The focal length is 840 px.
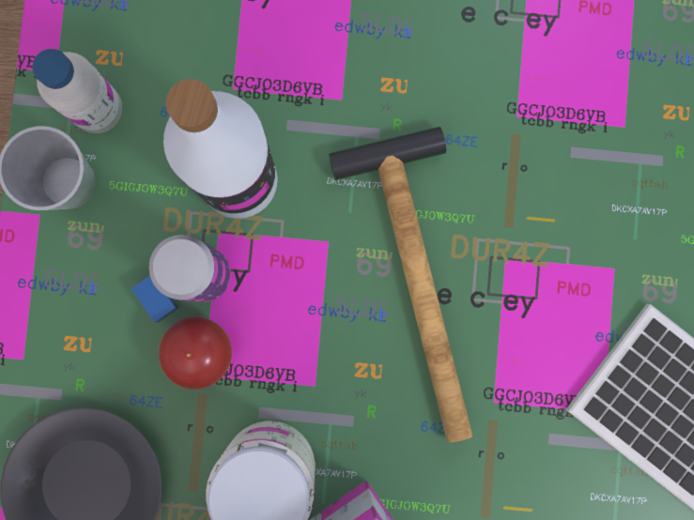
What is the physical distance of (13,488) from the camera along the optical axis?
2.563 feet

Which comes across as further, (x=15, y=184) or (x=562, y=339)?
(x=562, y=339)

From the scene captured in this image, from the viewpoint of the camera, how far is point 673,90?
2.758 feet

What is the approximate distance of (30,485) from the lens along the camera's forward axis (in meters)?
0.790

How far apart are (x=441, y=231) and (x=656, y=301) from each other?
0.221m

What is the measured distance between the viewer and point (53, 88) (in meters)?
0.696

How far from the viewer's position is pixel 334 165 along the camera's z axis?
79.9 cm

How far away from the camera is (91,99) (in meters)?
0.731

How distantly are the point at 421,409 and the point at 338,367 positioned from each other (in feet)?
0.293

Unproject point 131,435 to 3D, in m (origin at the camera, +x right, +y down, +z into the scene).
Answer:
(-0.201, 0.165, 0.786)

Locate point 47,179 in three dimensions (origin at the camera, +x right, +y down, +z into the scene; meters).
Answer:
(-0.289, -0.078, 0.813)

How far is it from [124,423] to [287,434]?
15.9 centimetres

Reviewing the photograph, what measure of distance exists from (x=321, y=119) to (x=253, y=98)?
71mm

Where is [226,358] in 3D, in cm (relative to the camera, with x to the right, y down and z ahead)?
(-11.0, 8.9, 76.7)

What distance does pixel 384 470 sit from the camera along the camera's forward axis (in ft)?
2.654

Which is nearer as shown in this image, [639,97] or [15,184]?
[15,184]

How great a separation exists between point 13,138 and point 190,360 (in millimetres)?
249

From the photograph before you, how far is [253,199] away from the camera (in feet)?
2.407

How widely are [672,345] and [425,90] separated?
13.47 inches

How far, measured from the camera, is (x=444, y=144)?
805 mm
